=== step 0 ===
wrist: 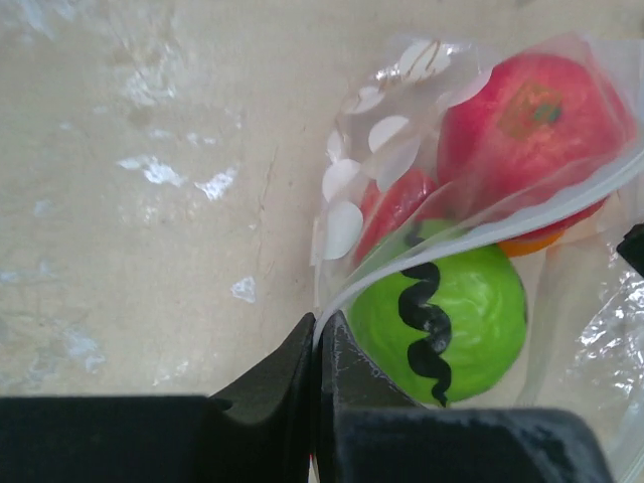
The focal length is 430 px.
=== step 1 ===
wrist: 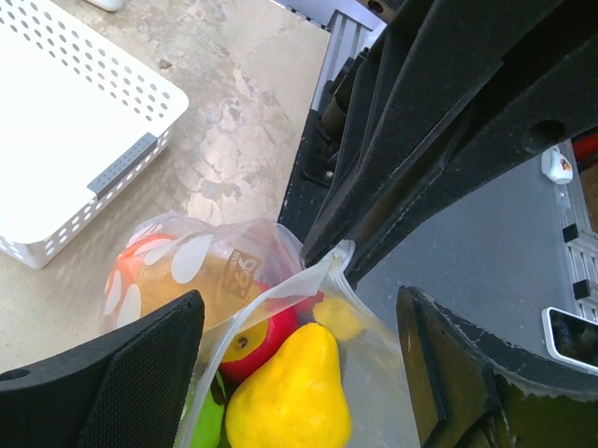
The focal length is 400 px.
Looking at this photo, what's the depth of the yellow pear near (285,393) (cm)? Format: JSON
{"result_cm": 22.4}
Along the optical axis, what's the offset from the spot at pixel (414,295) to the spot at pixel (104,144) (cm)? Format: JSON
{"result_cm": 31.4}
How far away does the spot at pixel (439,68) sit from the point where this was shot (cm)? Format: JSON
{"result_cm": 8.7}
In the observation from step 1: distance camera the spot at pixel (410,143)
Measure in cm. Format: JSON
{"result_cm": 10.1}
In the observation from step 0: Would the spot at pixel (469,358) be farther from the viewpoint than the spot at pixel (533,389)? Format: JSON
{"result": false}
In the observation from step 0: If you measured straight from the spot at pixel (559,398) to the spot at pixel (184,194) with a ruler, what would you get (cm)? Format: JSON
{"result_cm": 31.0}
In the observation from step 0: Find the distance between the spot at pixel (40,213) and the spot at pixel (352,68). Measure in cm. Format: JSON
{"result_cm": 21.6}
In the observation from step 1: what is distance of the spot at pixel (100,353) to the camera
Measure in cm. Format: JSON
{"result_cm": 8.5}
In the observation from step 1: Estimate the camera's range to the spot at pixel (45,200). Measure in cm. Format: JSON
{"result_cm": 39.9}
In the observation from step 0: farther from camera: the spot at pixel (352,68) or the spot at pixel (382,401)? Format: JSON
{"result": "spot at pixel (352,68)"}
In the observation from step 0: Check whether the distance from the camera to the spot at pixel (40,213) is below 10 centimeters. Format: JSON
{"result": false}
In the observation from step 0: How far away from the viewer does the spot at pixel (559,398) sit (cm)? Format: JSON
{"result_cm": 31.6}
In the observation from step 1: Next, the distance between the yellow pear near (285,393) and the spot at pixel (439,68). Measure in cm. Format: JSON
{"result_cm": 19.2}
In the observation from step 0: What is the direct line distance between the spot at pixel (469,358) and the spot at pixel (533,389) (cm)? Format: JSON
{"result_cm": 20.7}
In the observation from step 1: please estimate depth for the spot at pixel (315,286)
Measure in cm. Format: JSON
{"result_cm": 13.7}
